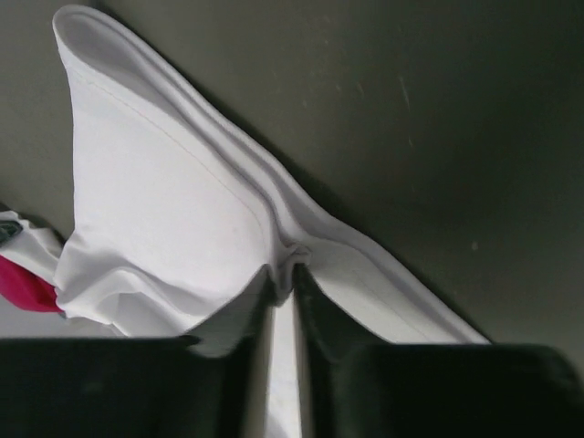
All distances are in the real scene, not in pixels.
Compute the norm of the vector from pixel (359, 206) to pixel (226, 143). ~4.9 cm.
In this image, which is closer: pixel (226, 143) or pixel (486, 371)? Pixel (486, 371).
Could you work out the distance between pixel (184, 248) and pixel (466, 54)? ~16.0 cm.
